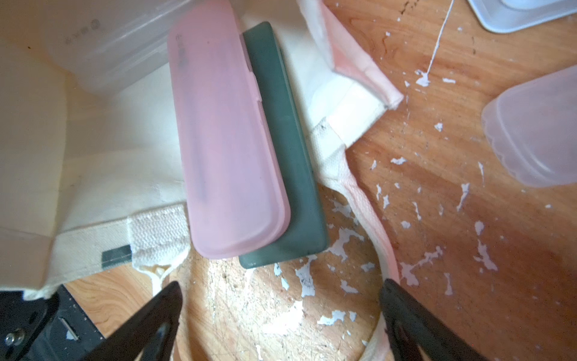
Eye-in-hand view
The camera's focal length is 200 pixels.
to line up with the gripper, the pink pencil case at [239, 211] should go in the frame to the right.
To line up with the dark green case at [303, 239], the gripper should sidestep right.
